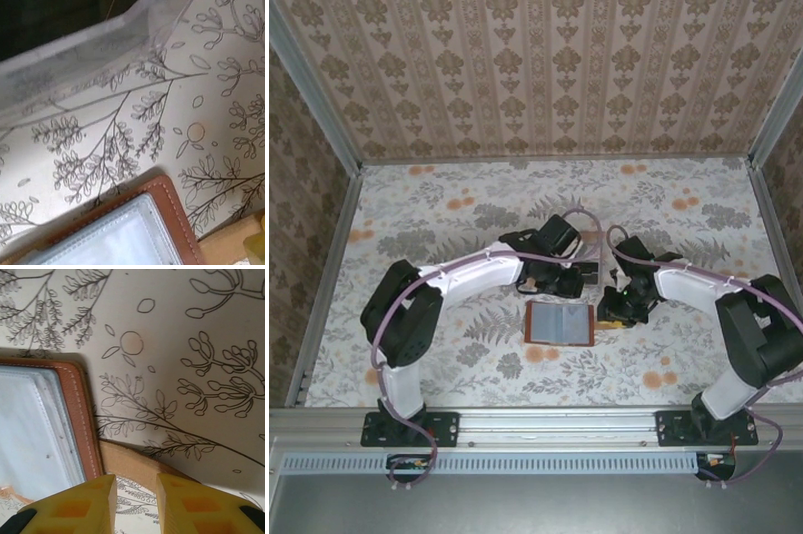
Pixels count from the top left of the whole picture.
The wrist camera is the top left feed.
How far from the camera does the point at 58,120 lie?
14.6cm

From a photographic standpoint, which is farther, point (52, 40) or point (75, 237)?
point (75, 237)

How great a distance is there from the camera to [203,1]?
0.167 m

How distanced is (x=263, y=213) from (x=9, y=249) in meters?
0.122

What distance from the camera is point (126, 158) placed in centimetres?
15.8

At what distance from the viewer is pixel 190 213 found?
0.566 ft

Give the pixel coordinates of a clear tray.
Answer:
[29,83]

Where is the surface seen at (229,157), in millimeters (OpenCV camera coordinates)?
(47, 12, 179)

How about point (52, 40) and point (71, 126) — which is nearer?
point (52, 40)

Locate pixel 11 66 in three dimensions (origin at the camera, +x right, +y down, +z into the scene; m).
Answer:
(-0.032, -0.017, 0.100)

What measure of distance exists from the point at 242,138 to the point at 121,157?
63 mm

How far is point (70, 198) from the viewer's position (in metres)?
0.150

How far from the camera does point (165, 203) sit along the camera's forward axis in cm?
16.1

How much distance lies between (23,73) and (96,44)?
24 millimetres

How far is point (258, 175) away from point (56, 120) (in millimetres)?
105

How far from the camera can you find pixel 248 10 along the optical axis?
0.176 meters

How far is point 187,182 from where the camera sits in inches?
6.72
